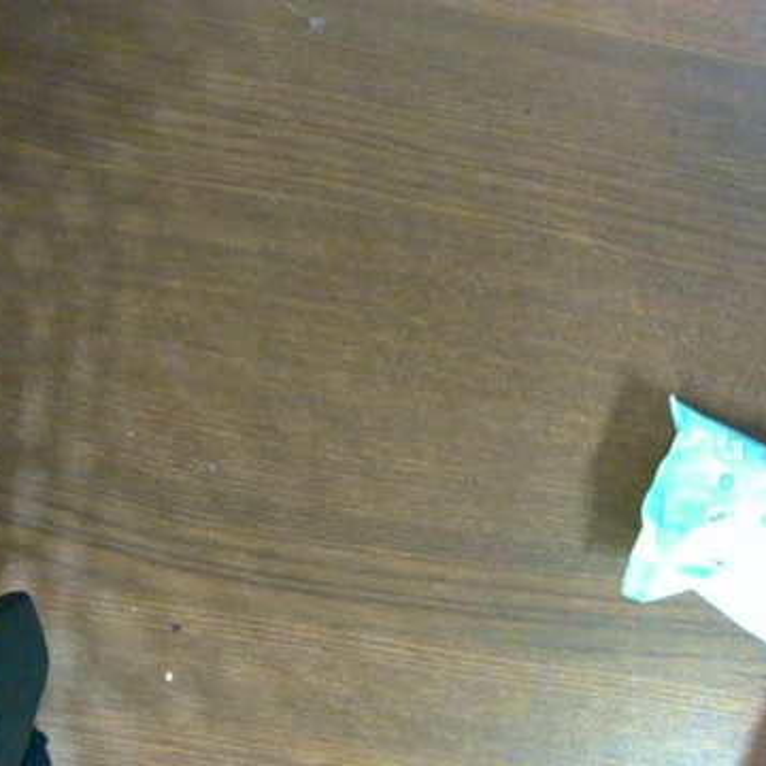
What is the distance that the fingertips are from the packet at column 756, row 518, in cm? 21.9
